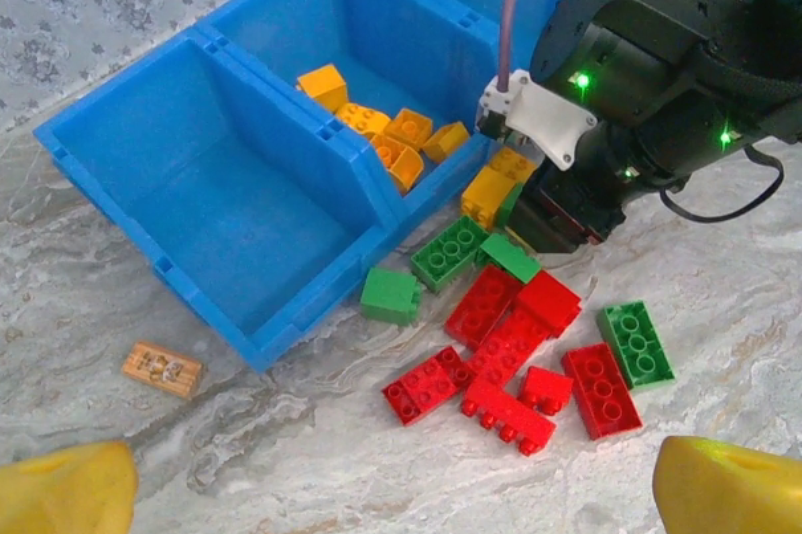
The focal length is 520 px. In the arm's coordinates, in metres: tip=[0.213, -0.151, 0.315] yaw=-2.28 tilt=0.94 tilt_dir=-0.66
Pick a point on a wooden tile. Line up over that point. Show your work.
Wooden tile: at (162, 367)
Going straight down, the gripper lands at: (417, 531)
Offset right in the picture ≈ -0.196 m
Offset up in the picture ≈ 0.112 m
Picture right, in the arm's axes = (cos(yaw), sin(yaw)) = (cos(-2.28), sin(-2.28)) = (-0.651, -0.759)
Picture up, in the arm's axes = (-sin(yaw), cos(yaw)) = (0.759, -0.651)
Move = offset right * picture right + offset up * picture up = -0.196 * (-0.651, -0.759) + 0.112 * (0.759, -0.651) = (0.213, 0.076) m
Goal = tip + move = (0.213, -0.151) + (0.213, 0.076) = (0.426, -0.075) m
Distance to move = sqrt(0.213^2 + 0.076^2) = 0.226 m
Lined up to begin with (within 0.02 m)? 0.226 >= 0.02, so no
